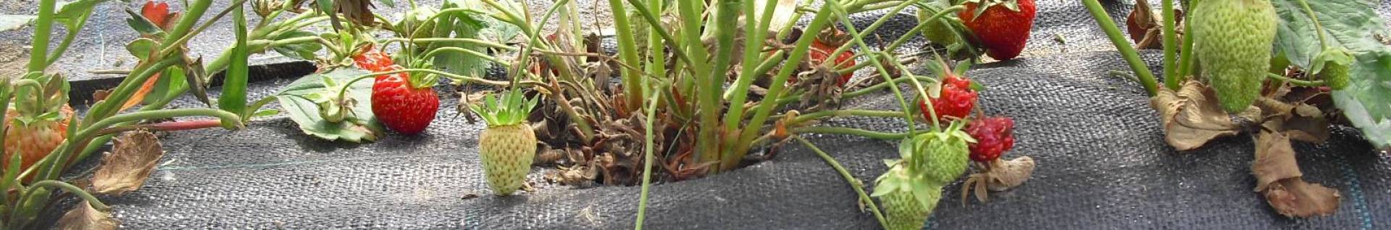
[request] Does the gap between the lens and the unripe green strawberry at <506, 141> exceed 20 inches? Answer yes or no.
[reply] yes
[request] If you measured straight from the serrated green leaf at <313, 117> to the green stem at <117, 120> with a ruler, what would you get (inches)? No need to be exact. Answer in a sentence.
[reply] My estimate is 5 inches.
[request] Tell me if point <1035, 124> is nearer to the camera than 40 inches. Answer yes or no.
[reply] yes
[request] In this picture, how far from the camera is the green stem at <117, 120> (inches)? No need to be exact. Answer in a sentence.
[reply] I'd say 27 inches.
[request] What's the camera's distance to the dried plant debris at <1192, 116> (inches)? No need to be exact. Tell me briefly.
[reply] 27 inches or so.
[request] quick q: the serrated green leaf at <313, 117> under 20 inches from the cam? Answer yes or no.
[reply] no
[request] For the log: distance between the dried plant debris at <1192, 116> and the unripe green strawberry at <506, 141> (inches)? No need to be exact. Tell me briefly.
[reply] Roughly 10 inches in a straight line.
